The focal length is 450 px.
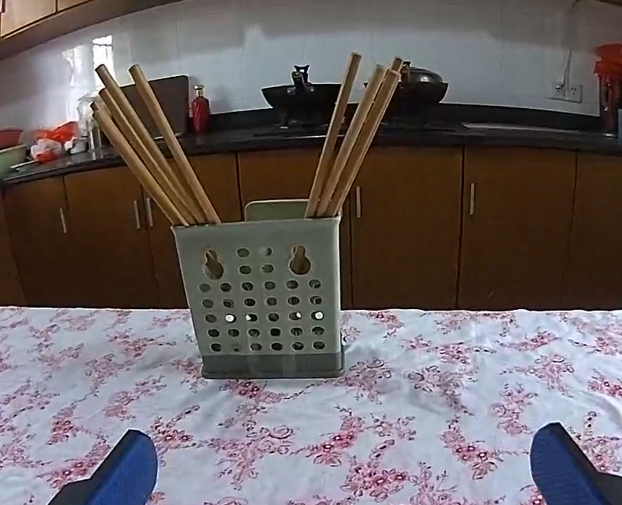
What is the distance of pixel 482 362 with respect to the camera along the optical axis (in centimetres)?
37.9

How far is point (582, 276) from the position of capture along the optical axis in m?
1.429

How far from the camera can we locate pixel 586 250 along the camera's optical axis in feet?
4.590

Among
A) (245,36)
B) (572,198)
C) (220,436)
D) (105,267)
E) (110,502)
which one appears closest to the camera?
(110,502)

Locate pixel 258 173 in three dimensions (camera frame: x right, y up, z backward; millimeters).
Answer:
(-176, 264, -1489)

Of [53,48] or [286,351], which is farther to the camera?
[53,48]

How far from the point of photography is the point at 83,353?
434 mm

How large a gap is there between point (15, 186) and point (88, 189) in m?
0.421

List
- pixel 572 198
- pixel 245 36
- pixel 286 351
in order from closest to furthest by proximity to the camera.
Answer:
pixel 286 351 → pixel 572 198 → pixel 245 36

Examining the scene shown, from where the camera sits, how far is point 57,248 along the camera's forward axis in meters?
1.686

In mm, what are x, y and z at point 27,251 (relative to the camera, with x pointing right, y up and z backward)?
(-1255, 40, -1715)

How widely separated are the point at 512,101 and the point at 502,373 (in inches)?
70.39

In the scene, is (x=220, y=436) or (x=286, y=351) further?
(x=286, y=351)

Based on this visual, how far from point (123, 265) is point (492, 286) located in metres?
1.386

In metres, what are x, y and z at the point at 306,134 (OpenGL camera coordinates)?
(-0.018, 0.398, -1.482)

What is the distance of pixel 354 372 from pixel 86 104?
211.4 centimetres

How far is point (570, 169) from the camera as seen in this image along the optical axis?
4.363 feet

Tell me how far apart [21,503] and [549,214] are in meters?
1.569

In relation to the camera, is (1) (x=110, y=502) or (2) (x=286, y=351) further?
(2) (x=286, y=351)

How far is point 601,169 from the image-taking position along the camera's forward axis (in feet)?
4.285

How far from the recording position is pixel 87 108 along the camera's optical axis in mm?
1950

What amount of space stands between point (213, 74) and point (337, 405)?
1923mm

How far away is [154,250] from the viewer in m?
1.623
